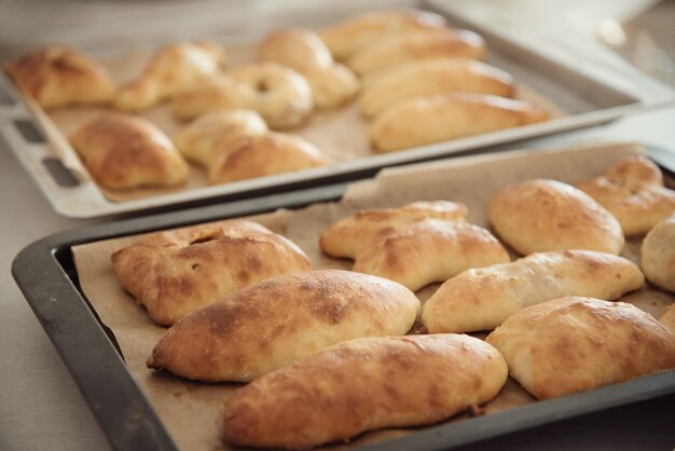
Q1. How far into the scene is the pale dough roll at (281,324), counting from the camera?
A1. 69.1 cm

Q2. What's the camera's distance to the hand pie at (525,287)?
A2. 73.7 cm

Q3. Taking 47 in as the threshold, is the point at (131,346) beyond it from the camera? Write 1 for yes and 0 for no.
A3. 0

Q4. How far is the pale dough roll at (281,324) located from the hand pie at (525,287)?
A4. 13.5 cm

